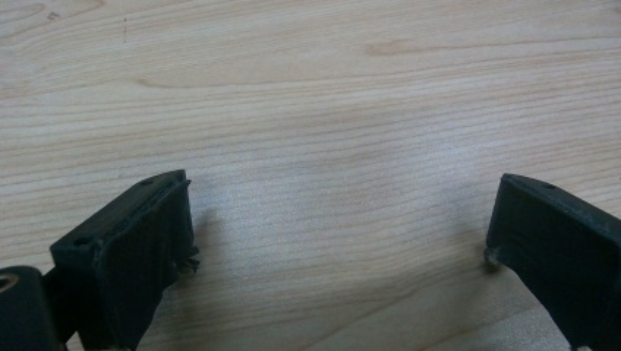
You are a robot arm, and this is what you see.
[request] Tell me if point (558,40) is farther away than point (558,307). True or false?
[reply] true
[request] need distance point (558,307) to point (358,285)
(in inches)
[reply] approximately 1.9 inches
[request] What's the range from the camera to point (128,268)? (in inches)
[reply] approximately 2.4 inches
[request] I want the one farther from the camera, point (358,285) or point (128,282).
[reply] point (358,285)
